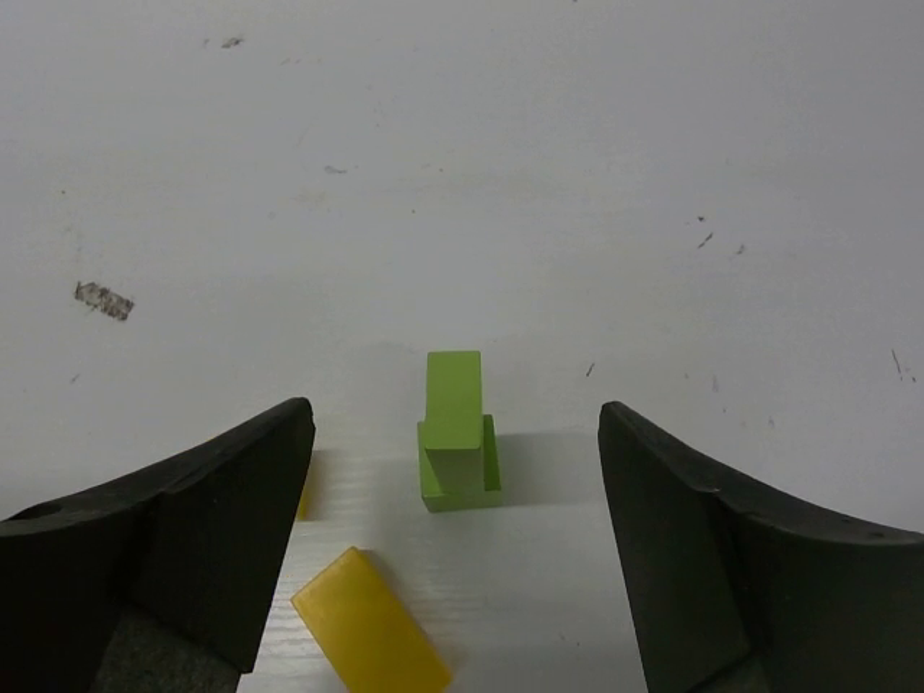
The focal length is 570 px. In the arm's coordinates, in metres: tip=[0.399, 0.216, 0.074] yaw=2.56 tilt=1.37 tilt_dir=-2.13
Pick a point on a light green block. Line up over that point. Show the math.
Light green block: at (454, 402)
Going straight down, the gripper lands at: (452, 415)
Gap right in the image ≈ 0.002 m
Gap up in the image ≈ -0.003 m
Image right, in the arm's axes = (cos(yaw), sin(yaw)) = (cos(2.56), sin(2.56)) = (-0.836, 0.549)
Image up, in the arm's axes = (-sin(yaw), cos(yaw)) = (-0.549, -0.836)
Move = gap right · image right + gap up · image up = 0.002 · (-0.836, 0.549) + (-0.003) · (-0.549, -0.836) = (0.000, 0.004) m
New position = tip + move = (0.399, 0.216) + (0.000, 0.004) = (0.399, 0.220) m
Distance to move = √(0.000² + 0.004²) = 0.004 m
Lined up already (within 0.02 m)? 0.004 < 0.02, so yes
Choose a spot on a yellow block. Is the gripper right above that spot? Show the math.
Yellow block: at (373, 622)
Going straight down, the gripper lands at: (452, 415)
Gap right in the image ≈ -0.029 m
Gap up in the image ≈ -0.048 m
Image right, in the arm's axes = (cos(yaw), sin(yaw)) = (cos(2.56), sin(2.56)) = (-0.836, 0.549)
Image up, in the arm's axes = (-sin(yaw), cos(yaw)) = (-0.549, -0.836)
Move = gap right · image right + gap up · image up = -0.029 · (-0.836, 0.549) + (-0.048) · (-0.549, -0.836) = (0.051, 0.024) m
New position = tip + move = (0.399, 0.216) + (0.051, 0.024) = (0.450, 0.240) m
Distance to move = √(0.051² + 0.024²) = 0.056 m
Lined up (within 0.02 m)? 0.056 ≥ 0.02, so no
